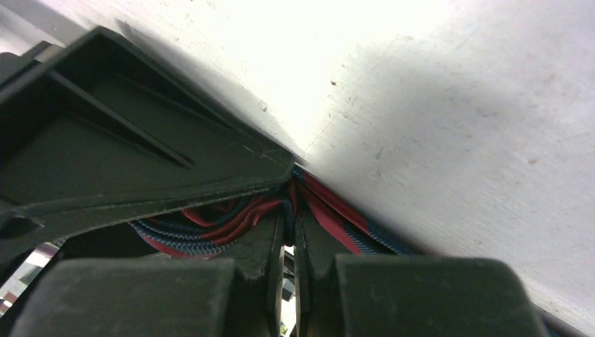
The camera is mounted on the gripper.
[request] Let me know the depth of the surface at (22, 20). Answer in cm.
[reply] 15.0cm.
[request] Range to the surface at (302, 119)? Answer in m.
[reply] 0.092m.
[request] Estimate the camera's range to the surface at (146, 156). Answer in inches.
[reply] 3.9in.
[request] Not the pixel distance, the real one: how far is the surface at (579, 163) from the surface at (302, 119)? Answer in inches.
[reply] 2.5in.
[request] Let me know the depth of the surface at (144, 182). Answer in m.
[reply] 0.095m.
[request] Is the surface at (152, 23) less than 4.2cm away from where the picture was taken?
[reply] No.
